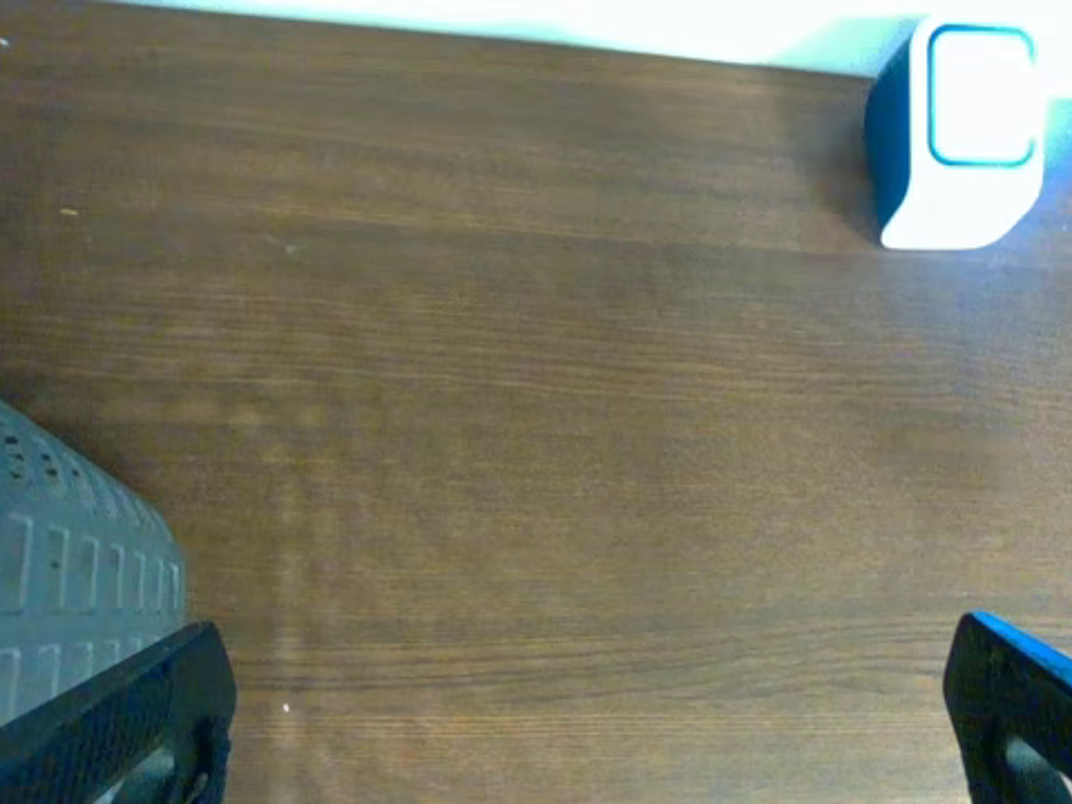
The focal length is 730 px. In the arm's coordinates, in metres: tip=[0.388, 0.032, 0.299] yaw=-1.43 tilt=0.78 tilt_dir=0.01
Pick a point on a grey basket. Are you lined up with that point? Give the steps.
Grey basket: at (27, 554)
Where the gripper would land if it went straight down: (516, 643)
Offset right in the picture: about -0.144 m
Offset up in the picture: about 0.023 m
Picture right, in the arm's axes = (cos(yaw), sin(yaw)) = (cos(-1.43), sin(-1.43)) = (0.140, -0.990)
Picture up, in the arm's axes = (-sin(yaw), cos(yaw)) = (0.990, 0.140)
Move = offset right * picture right + offset up * picture up = -0.144 * (0.140, -0.990) + 0.023 * (0.990, 0.140) = (0.003, 0.146) m
New position = tip + move = (0.388, 0.032) + (0.003, 0.146) = (0.391, 0.178) m
Length of the move = sqrt(0.003^2 + 0.146^2) = 0.146 m
Lined up (within 0.02 m)? 0.146 >= 0.02, so no
